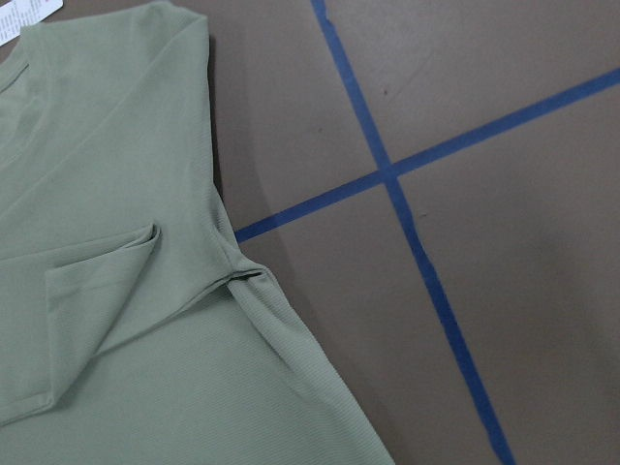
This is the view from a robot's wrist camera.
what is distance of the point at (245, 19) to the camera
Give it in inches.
It's 14.4 inches away.
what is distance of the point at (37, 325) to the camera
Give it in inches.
It's 14.9 inches away.
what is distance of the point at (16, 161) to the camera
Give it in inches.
It's 16.2 inches away.
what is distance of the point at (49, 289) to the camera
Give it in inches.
It's 14.3 inches away.
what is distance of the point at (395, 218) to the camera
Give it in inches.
It's 12.3 inches away.
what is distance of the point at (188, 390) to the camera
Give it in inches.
It's 13.2 inches away.
